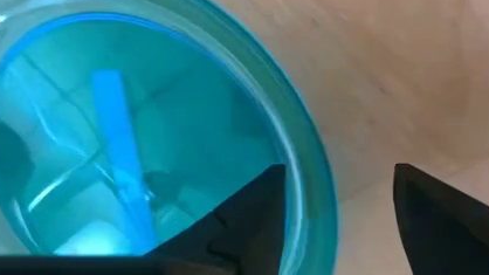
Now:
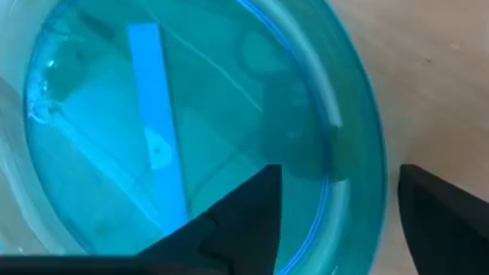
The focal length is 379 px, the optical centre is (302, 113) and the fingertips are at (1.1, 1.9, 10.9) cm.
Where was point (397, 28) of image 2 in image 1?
out of view
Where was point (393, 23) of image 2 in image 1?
out of view
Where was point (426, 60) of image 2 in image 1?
[313, 20]
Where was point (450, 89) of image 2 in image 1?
[330, 53]
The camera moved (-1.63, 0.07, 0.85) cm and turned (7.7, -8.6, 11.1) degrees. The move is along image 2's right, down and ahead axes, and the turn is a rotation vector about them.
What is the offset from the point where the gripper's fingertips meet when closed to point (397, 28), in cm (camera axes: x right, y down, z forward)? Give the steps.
Same point in image 1: out of view, so can't triangulate
Estimated depth: about 9.8 cm
Right of the camera = (x - centre x) * depth / focal length = (397 - 302) * 9.8 / 379 = 2.5 cm
Down from the camera = (y - centre y) * depth / focal length = (28 - 113) * 9.8 / 379 = -2.2 cm
From the fingertips = (right, down, depth) - fingertips = (2.5, -2.2, 9.8) - (1.1, 1.9, 10.9) = (1.4, -4.1, -1.1) cm
Is that point where the fingertips would close? no
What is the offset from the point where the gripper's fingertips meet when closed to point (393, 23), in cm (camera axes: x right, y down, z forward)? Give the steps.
Same point in image 1: out of view, so can't triangulate
Estimated depth: about 9.8 cm
Right of the camera = (x - centre x) * depth / focal length = (393 - 302) * 9.8 / 379 = 2.4 cm
Down from the camera = (y - centre y) * depth / focal length = (23 - 113) * 9.8 / 379 = -2.3 cm
From the fingertips = (right, down, depth) - fingertips = (2.4, -2.3, 9.8) - (1.1, 1.9, 10.9) = (1.3, -4.2, -1.1) cm
Is that point where the fingertips would close? no
